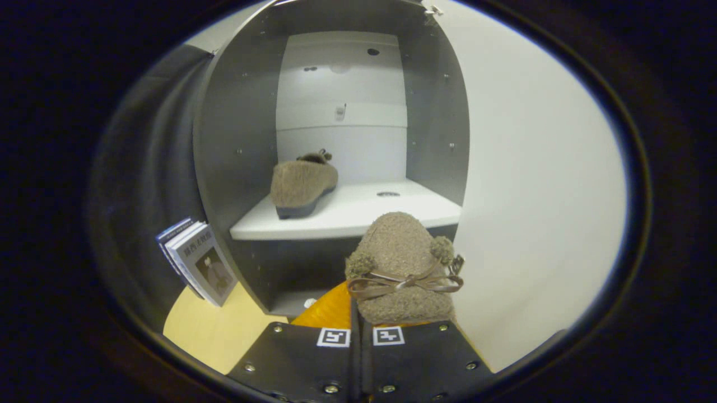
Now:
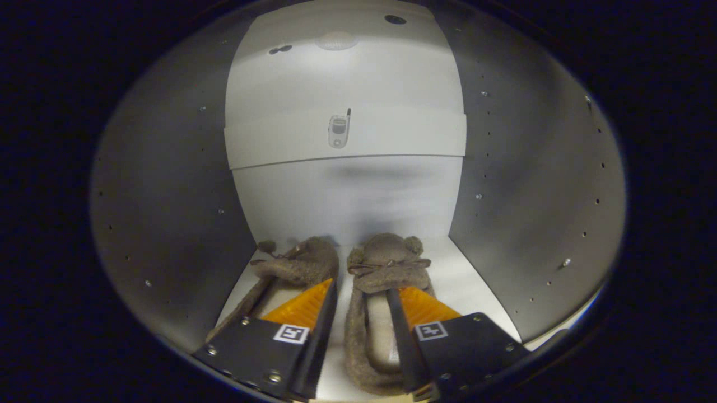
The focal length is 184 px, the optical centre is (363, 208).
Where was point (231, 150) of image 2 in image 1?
[278, 120]
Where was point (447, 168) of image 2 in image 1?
[399, 133]
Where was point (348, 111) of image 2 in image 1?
[345, 104]
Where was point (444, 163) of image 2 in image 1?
[397, 131]
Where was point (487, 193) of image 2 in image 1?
[418, 139]
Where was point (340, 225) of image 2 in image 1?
[338, 165]
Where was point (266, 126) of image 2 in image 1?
[302, 109]
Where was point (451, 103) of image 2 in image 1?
[398, 100]
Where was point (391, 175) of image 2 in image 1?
[366, 136]
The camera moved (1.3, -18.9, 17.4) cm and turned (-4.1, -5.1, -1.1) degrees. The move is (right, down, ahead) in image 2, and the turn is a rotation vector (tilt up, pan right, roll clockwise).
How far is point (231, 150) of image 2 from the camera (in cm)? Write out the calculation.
In image 1: (278, 120)
Lens distortion: too large to triangulate
Estimated depth ≈ 19.9 cm
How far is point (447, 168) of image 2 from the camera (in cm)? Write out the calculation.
In image 1: (399, 133)
Lens distortion: too large to triangulate
Estimated depth ≈ 23.8 cm
